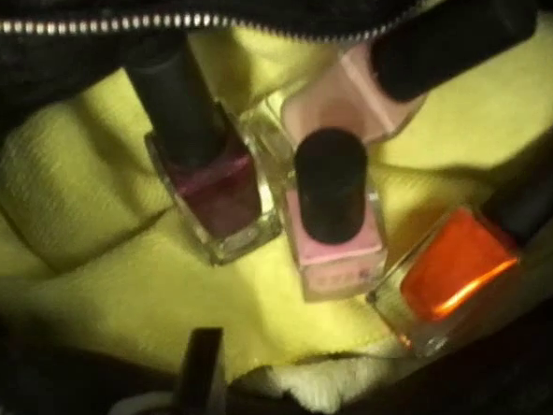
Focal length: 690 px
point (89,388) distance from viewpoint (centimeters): 16.3
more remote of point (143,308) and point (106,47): point (143,308)
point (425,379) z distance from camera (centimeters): 21.2
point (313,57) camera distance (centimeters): 19.7
